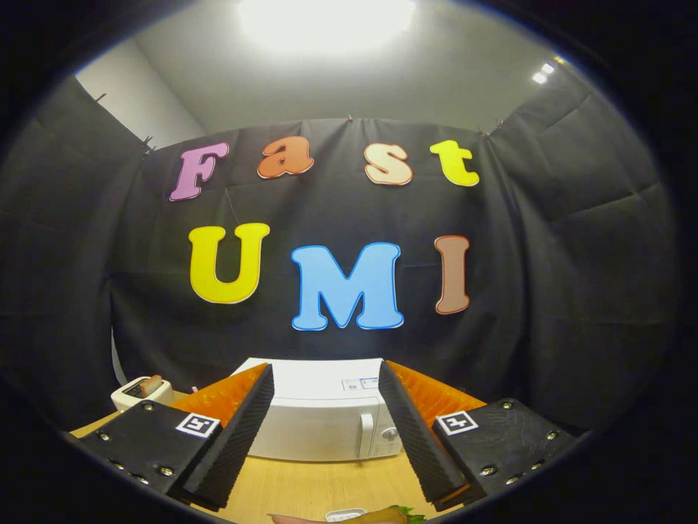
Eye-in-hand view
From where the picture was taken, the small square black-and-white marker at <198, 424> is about 2 in away.
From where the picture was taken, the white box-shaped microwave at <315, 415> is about 15 in away.
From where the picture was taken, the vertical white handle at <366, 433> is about 14 in away.
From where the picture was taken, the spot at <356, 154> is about 34 in away.
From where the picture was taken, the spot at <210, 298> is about 27 in away.
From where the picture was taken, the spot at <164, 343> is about 25 in away.
